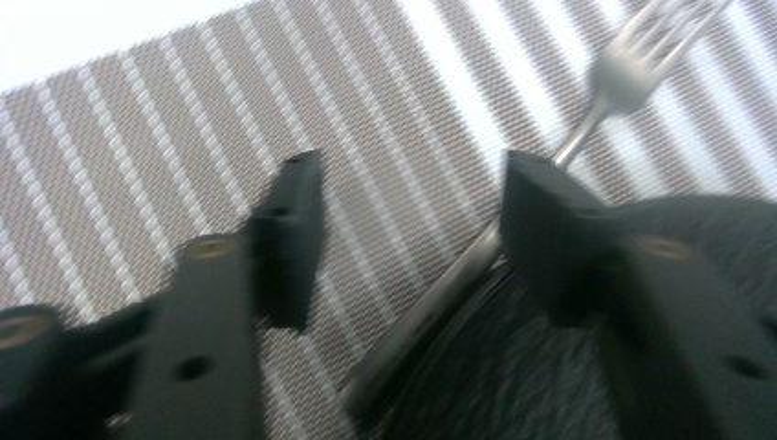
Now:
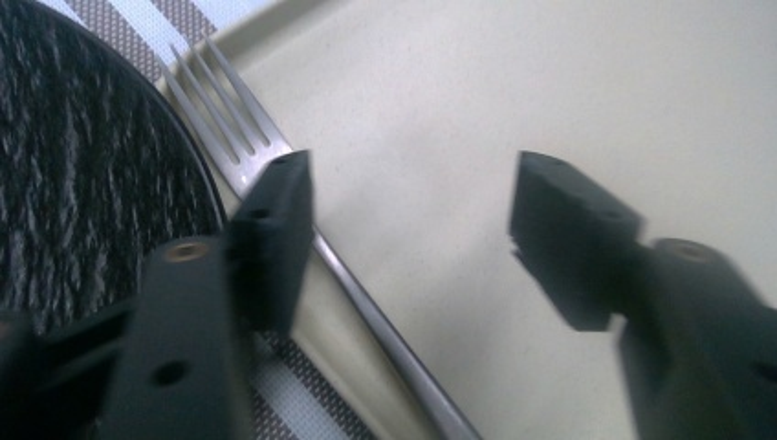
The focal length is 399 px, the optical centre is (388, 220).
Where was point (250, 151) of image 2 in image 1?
out of view
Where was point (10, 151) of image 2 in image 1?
out of view
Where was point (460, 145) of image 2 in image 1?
out of view
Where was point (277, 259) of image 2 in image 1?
on the gripper
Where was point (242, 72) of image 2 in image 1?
out of view
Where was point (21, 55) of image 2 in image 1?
out of view
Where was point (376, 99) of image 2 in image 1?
out of view
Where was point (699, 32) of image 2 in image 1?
out of view
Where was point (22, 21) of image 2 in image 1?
out of view
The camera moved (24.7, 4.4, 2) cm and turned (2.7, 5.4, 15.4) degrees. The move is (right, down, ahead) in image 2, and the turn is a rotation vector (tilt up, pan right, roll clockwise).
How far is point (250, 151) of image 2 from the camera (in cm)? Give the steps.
Match in image 1: out of view, so can't triangulate
Depth ≈ 13.5 cm
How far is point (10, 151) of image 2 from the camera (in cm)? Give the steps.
Match in image 1: out of view, so can't triangulate
Depth ≈ 11.4 cm
